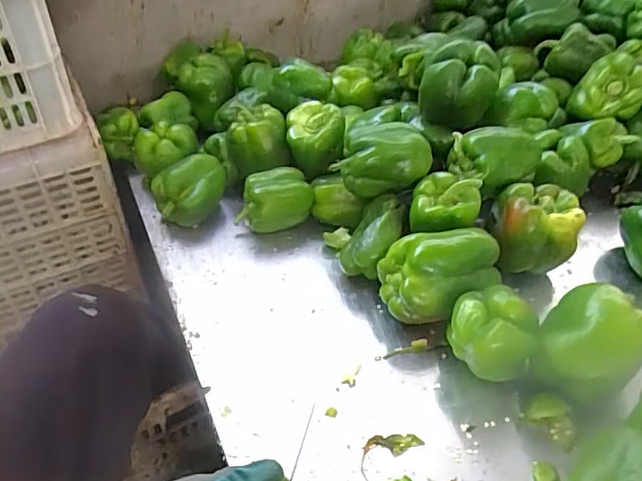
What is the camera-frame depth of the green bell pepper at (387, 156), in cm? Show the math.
Edges: (330, 167), (431, 167)
Real span across the view ≈ 12.4 cm
Apparent span = 431 − 330 = 101 px
Focal length ≈ 510 px
Depth = focal length × real span / apparent span = 510 × 12.4 / 101 = 62.6 cm
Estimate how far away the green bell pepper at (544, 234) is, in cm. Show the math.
Edges: (491, 218), (586, 218)
Real span across the view ≈ 11.0 cm
Apparent span = 586 − 491 = 95 px
Depth = focal length × real span / apparent span = 510 × 11.0 / 95 = 59.1 cm
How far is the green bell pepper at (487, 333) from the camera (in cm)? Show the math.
Edges: (495, 284), (494, 382)
Real span across the view ≈ 9.7 cm
Apparent span = √((495 − 494)² + (382 − 284)²) = 98 px
Depth = focal length × real span / apparent span = 510 × 9.7 / 98 = 50.5 cm
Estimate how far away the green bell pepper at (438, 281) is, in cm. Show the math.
Edges: (377, 276), (501, 276)
Real span across the view ≈ 13.6 cm
Apparent span = 501 − 377 = 124 px
Depth = focal length × real span / apparent span = 510 × 13.6 / 124 = 55.9 cm
